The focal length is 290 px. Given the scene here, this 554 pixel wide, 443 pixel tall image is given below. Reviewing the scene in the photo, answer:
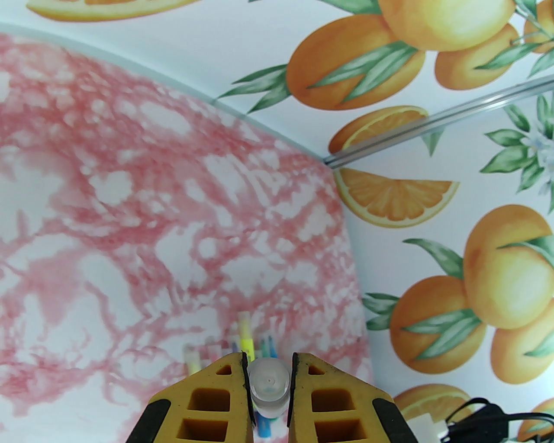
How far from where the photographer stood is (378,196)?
2.419 ft

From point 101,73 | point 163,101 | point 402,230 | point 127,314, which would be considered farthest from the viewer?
point 402,230

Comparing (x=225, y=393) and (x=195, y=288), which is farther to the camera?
(x=195, y=288)

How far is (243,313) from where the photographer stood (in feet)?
1.147

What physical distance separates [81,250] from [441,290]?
0.726 metres

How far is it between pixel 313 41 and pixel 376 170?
45.0 cm

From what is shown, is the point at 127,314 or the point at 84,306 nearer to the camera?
the point at 84,306

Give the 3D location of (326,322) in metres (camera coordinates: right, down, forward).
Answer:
(0.109, 0.188, 0.527)

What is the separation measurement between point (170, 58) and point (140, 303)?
0.330 meters

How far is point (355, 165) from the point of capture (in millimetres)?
781

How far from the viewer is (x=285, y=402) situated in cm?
7.6

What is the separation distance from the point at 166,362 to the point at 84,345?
8.8cm

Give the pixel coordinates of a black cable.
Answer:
(488,416)

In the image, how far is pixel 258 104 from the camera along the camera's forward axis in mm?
514

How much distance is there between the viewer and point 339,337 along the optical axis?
0.556 meters

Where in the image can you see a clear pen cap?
(268, 383)

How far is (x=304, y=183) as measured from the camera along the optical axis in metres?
0.615

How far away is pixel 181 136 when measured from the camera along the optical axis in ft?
1.191

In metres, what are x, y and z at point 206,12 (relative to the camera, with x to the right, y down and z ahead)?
(-0.080, -0.268, 0.291)
